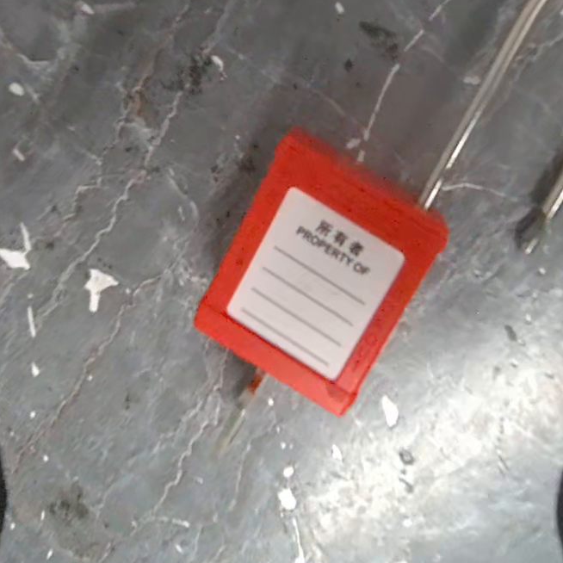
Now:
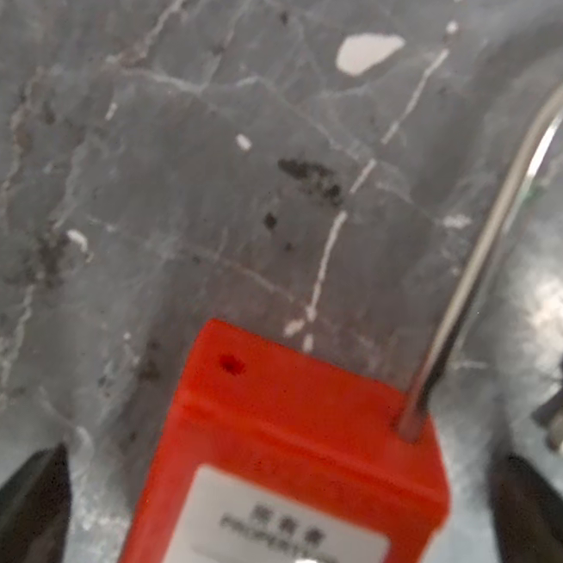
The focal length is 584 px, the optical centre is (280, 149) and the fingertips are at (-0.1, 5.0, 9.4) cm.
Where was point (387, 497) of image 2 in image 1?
[409, 224]
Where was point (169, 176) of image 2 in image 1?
[286, 26]
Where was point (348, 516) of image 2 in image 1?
[381, 235]
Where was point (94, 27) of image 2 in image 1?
out of view
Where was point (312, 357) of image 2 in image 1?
[363, 166]
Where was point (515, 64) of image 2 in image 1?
out of view
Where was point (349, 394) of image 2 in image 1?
[387, 185]
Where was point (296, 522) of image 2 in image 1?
[346, 236]
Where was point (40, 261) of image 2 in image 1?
[189, 75]
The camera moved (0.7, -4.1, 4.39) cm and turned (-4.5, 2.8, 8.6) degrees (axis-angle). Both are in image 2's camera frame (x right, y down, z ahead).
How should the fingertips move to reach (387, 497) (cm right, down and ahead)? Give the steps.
Same point in image 1: (409, 224)
Lens distortion: small
With the camera's turn undone = (409, 224) rotated by (4.5, -2.8, -8.6) degrees = (385, 160)
Shift in y = 160 - 497 = -337 px
Pixels from centre = 160 - 149 = 11 px
Depth = (focal length * move down - pixels from centre * move ahead) / shift = (584 * (-4.1) - 11 * 4.39) / (-337) = (-2394.4 - 48.29) / (-337) = -2442.69 / (-337) = 7.2 cm
Right of the camera ~ 1.3 cm
Down from the camera ~ 4.0 cm
Offset = (right, down, depth) - fingertips = (1.3, 4.0, 7.2) - (-0.1, 5.0, 9.4) = (1.4, -1.0, -2.2) cm
Between the fingers? no
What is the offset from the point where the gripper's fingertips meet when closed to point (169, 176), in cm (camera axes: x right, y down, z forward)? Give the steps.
Same point in image 1: (286, 26)
Lens distortion: small
With the camera's turn undone = (286, 26) rotated by (4.5, -2.8, -8.6) degrees = (235, -20)
Shift in y = -20 - 176 = -196 px
Pixels from centre = -20 - 149 = -169 px
Depth = (focal length * move down - pixels from centre * move ahead) / shift = (584 * (-4.1) - (-169) * 4.39) / (-196) = (-2394.4 - (-741.91)) / (-196) = -1652.49 / (-196) = 8.4 cm
Right of the camera = (x - centre x) * depth / focal length = (169 - 280) * 8.4 / 584 = -1.6 cm
Down from the camera = (y - centre y) * depth / focal length = (176 - 149) * 8.4 / 584 = 0.4 cm
Offset = (right, down, depth) - fingertips = (-1.6, 0.4, 8.4) - (-0.1, 5.0, 9.4) = (-1.5, -4.6, -1.0) cm
Between the fingers? no
